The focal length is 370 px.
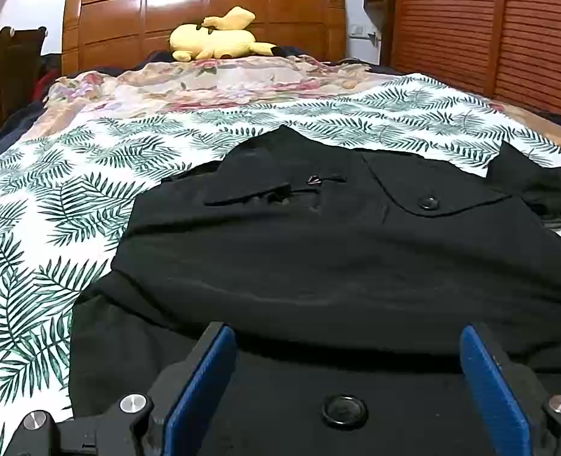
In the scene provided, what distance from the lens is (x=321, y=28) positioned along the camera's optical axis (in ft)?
5.61

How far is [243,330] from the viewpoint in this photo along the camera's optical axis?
0.23m

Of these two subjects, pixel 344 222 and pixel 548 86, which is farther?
pixel 548 86

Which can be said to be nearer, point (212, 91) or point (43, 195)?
point (43, 195)

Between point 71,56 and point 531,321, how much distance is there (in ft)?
6.18

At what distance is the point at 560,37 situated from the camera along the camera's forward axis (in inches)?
27.04

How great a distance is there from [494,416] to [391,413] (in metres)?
0.11

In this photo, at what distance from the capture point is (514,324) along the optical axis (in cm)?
21.5

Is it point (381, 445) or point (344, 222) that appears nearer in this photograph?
point (381, 445)

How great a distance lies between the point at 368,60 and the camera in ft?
6.33

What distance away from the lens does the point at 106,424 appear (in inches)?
2.74

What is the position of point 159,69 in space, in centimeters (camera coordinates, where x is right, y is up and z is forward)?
(-49.5, 60.9, 132.7)

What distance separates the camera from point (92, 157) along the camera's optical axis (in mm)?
587

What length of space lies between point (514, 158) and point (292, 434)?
0.43 meters

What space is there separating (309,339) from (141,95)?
113.2cm

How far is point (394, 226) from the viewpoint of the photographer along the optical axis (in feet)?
1.13

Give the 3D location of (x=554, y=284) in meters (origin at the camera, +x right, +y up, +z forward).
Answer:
(0.220, -0.046, 0.242)

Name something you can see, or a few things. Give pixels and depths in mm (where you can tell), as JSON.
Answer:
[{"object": "palm-leaf sheet", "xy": [12, 240]}, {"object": "large black buttoned coat", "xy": [357, 246], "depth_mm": 321}, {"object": "wooden headboard", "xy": [206, 10], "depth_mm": 1525}, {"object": "yellow plush toy", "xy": [218, 37], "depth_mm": 1445}]
